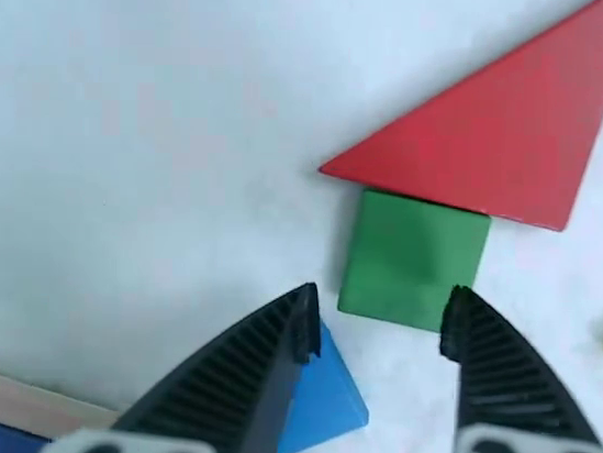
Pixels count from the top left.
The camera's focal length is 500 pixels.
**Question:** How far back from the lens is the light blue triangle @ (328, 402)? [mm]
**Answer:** Looks like 156 mm.

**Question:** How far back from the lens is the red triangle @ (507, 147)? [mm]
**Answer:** Looks like 142 mm.

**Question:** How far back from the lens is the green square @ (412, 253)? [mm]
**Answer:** Looks like 149 mm.

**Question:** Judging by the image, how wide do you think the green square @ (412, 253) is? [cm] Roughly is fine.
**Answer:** The green square @ (412, 253): about 4 cm.

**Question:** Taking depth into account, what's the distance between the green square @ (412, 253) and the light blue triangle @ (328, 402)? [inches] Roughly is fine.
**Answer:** Around 2 in, point to point.

